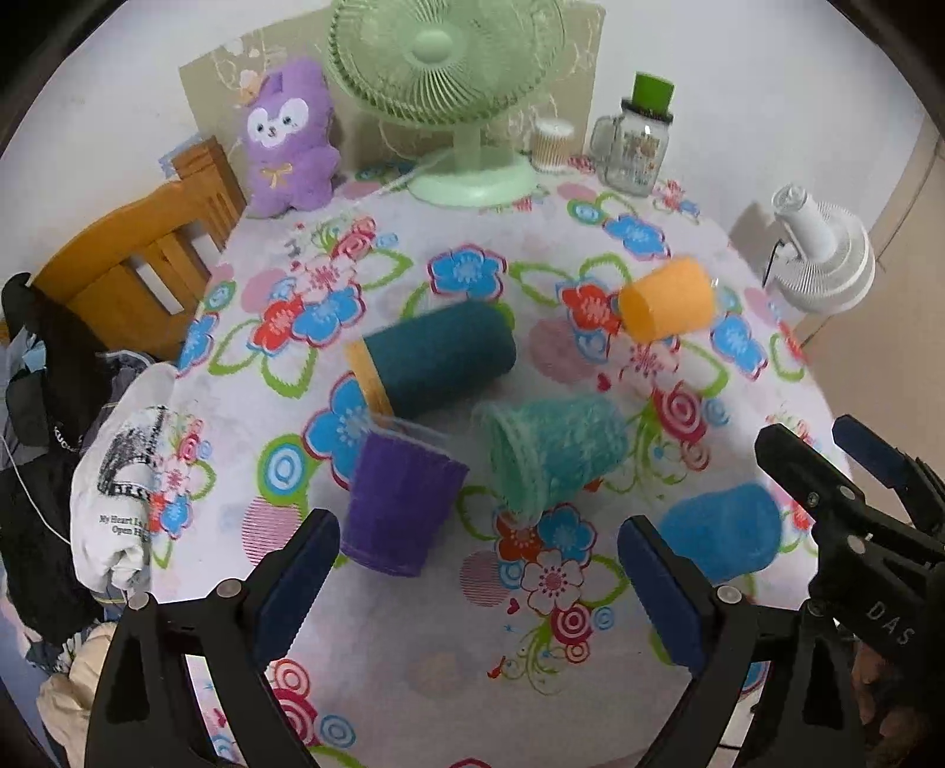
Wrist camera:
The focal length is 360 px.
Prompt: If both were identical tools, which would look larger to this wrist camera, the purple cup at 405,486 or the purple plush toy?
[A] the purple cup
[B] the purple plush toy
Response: A

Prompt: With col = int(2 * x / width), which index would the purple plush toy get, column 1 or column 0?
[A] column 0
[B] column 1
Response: A

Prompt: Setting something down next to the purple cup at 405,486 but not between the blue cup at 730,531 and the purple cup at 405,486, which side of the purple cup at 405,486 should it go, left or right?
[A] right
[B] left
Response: B

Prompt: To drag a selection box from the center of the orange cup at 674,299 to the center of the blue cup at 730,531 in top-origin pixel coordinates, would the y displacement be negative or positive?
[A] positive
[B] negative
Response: A

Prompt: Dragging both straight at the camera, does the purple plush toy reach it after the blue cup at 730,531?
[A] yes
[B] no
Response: A

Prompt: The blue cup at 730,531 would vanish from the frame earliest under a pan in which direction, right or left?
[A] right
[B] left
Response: B

